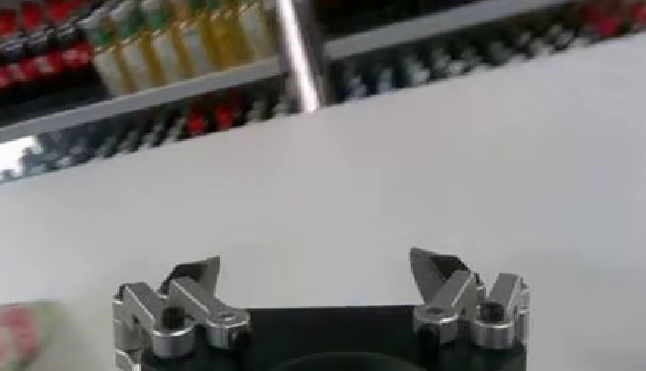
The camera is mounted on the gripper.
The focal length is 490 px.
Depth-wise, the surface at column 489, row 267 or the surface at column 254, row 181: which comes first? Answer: surface at column 489, row 267
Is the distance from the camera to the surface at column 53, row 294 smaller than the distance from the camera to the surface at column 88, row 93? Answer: yes
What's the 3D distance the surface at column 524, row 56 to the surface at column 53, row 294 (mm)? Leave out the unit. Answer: 1064
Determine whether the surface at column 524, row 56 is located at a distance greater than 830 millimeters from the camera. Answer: yes
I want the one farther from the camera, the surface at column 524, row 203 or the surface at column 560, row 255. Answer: surface at column 524, row 203
